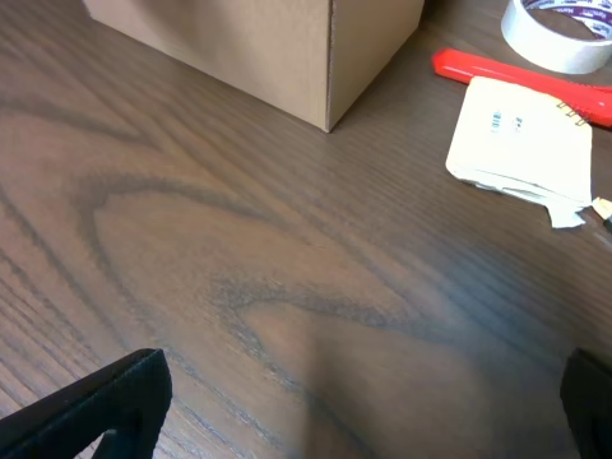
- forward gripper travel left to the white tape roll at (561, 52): 251 mm
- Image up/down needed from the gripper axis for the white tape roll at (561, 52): up
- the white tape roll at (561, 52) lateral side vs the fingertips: right
